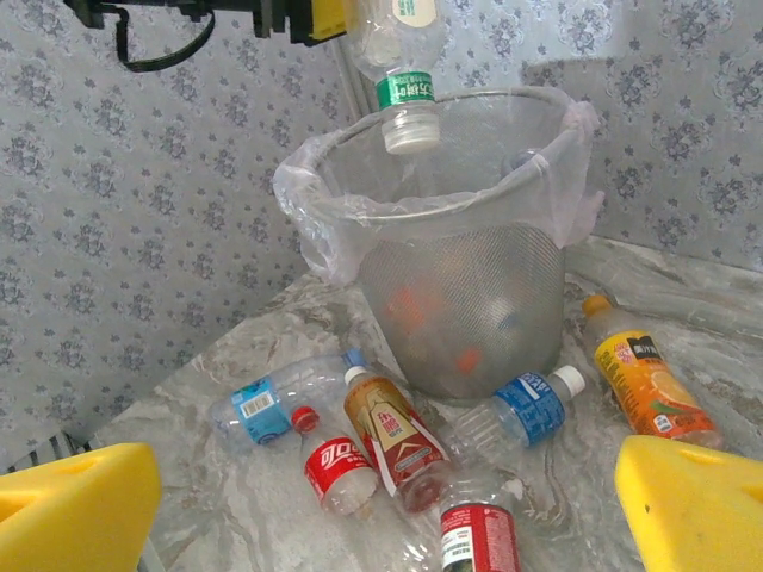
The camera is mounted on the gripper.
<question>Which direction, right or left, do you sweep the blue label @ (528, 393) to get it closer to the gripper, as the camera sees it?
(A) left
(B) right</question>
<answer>(A)</answer>
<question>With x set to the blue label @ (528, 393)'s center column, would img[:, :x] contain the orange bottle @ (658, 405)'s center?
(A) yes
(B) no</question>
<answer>(B)</answer>
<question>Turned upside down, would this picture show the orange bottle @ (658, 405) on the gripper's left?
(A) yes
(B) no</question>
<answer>(A)</answer>
